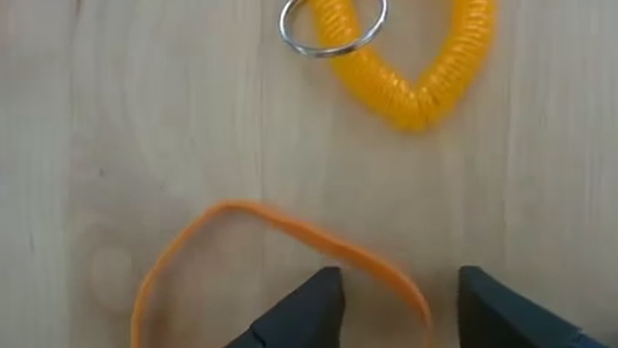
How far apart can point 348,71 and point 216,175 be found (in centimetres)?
3.4

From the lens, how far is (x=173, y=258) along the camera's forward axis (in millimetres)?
96

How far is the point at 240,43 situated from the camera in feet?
0.336

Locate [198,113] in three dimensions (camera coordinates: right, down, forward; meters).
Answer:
(-0.022, -0.012, 0.103)

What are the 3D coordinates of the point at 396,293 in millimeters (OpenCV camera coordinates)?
(18, 24, 95)

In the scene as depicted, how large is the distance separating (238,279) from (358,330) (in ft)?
0.088

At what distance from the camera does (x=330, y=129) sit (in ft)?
0.324

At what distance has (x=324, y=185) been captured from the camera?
0.322 feet

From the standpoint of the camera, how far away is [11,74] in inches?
4.25

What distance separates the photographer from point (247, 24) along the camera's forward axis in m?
0.102

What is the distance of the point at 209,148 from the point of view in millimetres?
102

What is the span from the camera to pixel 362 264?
96mm

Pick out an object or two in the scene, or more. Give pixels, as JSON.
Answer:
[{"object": "yellow coil keyring", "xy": [429, 71]}, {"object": "orange rubber band", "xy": [303, 239]}]

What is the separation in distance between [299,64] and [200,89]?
0.83 inches

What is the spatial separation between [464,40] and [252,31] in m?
0.043
